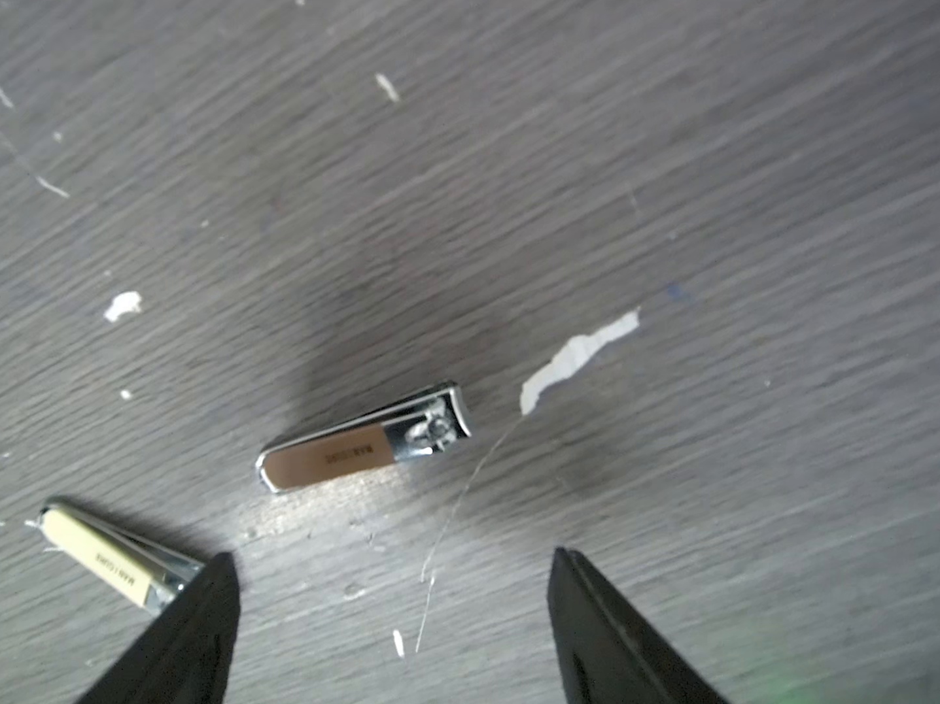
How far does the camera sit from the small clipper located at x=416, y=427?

10.4 centimeters

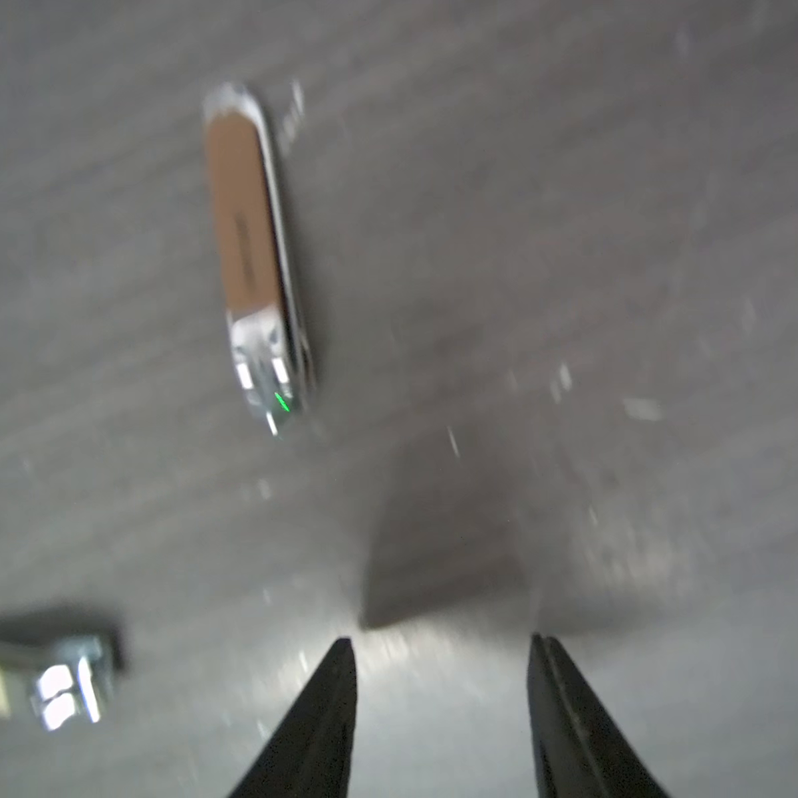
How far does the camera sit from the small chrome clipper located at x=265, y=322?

8.9 centimeters

